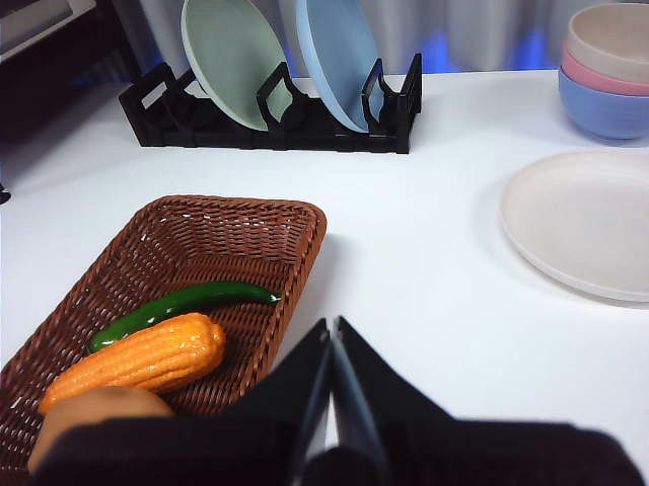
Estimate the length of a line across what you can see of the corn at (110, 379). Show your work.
True size ≈ 13.9 cm
Edges: (39, 409), (223, 332)
Apparent size = √((223 - 39)² + (409 - 332)²) = 199 px
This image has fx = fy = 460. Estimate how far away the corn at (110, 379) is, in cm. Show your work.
Distance = focal length · true size / apparent size = 460 · 13.9 / 199 = 32.1 cm
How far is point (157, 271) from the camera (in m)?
0.447
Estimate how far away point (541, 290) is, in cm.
39.6
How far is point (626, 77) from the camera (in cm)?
44.9
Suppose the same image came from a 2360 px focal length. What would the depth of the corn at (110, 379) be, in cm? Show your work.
Distance = focal length · true size / apparent size = 2360 · 13.9 / 199 = 164.8 cm
